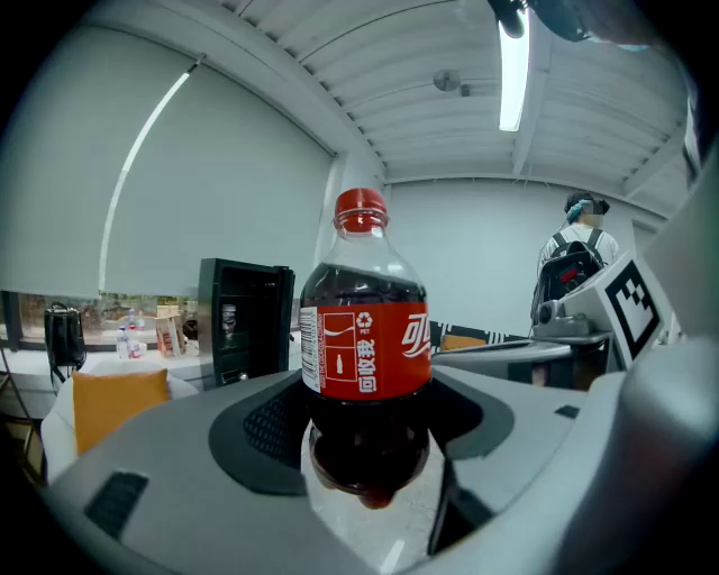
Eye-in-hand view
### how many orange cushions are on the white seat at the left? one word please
one

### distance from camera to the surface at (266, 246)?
53.3 inches.

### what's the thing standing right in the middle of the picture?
it's a plastic bottle of dark soda with a red cap.

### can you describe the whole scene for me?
this is a wide fisheye view of a bright room with white walls, a ribbed white ceiling and big pale blinds on the left. a bottle of dark drink is up close in the center, with an orange cushion on a seat and an open black cabinet off to the left. on the right, someone wearing a backpack stands near a black and white square marker.

